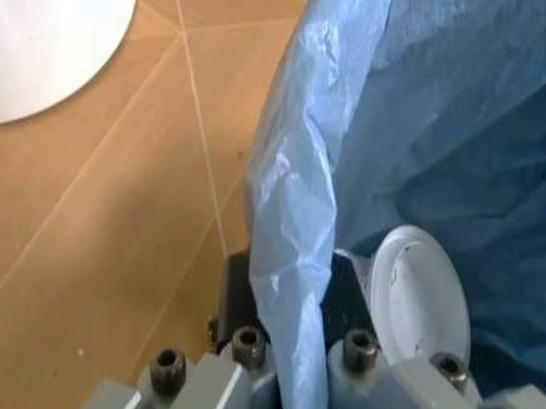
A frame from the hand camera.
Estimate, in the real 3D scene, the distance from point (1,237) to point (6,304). roughly 55 mm
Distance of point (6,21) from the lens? roughly 350 mm
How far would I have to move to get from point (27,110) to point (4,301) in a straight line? roughly 158 mm
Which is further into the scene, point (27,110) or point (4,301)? point (27,110)
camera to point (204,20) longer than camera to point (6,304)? yep
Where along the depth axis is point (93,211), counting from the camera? roughly 421 mm
